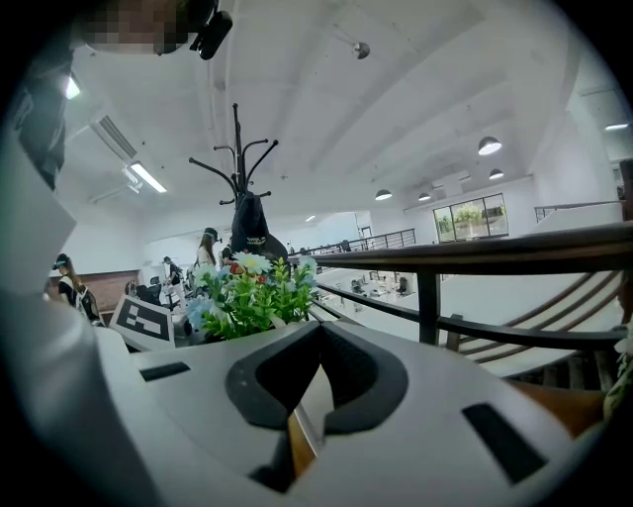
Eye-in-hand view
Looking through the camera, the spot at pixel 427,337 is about 0.4m away.
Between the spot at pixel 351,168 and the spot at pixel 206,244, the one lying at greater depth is the spot at pixel 351,168.
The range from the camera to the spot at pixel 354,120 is 2.5m.
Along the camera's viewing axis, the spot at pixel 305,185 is 4.1m out.
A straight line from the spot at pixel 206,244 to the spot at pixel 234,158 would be 1.6m long.
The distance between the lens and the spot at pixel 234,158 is 0.5m.
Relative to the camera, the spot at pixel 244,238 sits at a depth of 0.5m.
